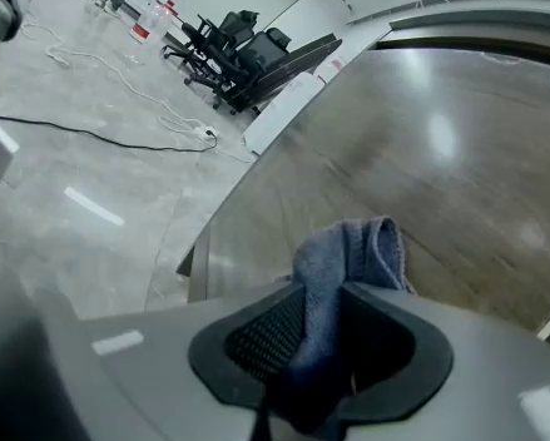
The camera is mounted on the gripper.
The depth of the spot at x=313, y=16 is 215cm.
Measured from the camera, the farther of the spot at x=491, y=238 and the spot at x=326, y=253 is the spot at x=326, y=253.
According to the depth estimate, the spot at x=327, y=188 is 16cm from the camera.
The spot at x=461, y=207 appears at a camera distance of 7cm.
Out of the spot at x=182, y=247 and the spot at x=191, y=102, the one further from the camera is the spot at x=191, y=102.
